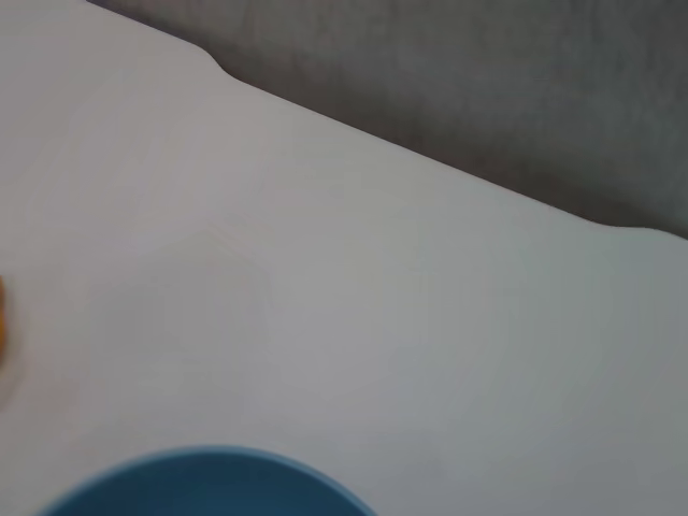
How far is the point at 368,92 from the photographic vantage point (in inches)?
21.60

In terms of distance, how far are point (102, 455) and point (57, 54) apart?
14.15 inches

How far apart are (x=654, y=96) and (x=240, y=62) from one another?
341 mm

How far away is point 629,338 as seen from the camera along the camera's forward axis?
1.329 ft

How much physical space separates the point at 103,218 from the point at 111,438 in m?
0.153

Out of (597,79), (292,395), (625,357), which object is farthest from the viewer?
(597,79)

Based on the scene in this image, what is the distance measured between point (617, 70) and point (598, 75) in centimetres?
1.3

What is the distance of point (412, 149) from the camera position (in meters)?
0.567

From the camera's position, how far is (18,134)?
1.456ft

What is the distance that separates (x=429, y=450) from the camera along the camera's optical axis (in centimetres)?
32.3

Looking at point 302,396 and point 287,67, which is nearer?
point 302,396

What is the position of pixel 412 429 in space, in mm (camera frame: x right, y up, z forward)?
(31, -86, 330)

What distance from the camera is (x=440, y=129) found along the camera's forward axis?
0.543 m

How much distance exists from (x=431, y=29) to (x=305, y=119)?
0.384 feet

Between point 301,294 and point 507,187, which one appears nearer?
point 301,294

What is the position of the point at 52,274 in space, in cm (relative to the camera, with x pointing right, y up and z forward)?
(-16.6, -0.8, 36.4)

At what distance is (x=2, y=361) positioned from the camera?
0.320 m

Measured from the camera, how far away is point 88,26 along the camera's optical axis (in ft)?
1.829

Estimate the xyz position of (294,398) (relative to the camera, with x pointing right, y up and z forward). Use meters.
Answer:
(-0.029, -0.071, 0.331)

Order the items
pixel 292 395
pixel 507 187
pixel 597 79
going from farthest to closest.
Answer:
pixel 507 187 → pixel 597 79 → pixel 292 395

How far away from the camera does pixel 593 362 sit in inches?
15.16

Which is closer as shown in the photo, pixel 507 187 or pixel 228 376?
pixel 228 376

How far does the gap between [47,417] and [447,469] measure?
7.45 inches
